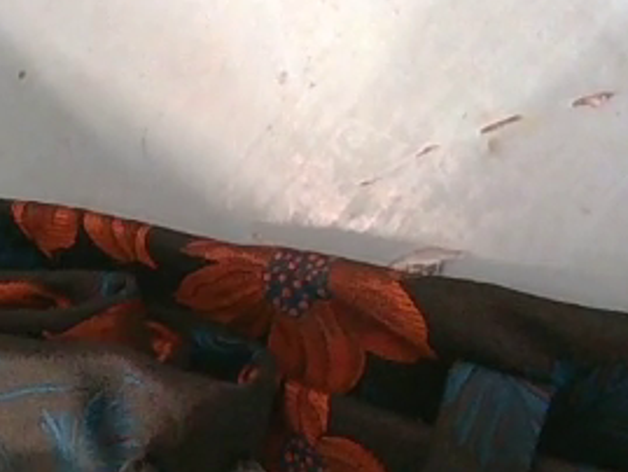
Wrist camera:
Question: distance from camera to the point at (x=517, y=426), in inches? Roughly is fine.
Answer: Roughly 5 inches from the viewpoint.

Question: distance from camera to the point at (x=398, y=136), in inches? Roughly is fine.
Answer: Roughly 5 inches from the viewpoint.

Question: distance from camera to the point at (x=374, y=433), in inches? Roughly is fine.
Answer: Roughly 5 inches from the viewpoint.

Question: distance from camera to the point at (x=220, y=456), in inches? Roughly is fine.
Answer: Roughly 5 inches from the viewpoint.

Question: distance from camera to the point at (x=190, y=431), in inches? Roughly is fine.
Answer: Roughly 5 inches from the viewpoint.

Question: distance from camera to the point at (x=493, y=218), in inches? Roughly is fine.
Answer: Roughly 5 inches from the viewpoint.

